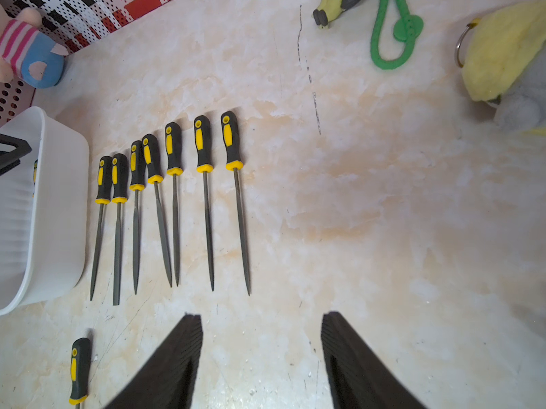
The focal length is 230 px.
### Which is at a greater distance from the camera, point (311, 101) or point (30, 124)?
Point (30, 124).

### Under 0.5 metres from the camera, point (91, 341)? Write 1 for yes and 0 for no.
1

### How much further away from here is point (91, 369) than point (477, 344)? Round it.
0.10 metres.

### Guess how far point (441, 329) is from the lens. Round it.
0.16 metres.

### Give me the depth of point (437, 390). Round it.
0.16 metres.

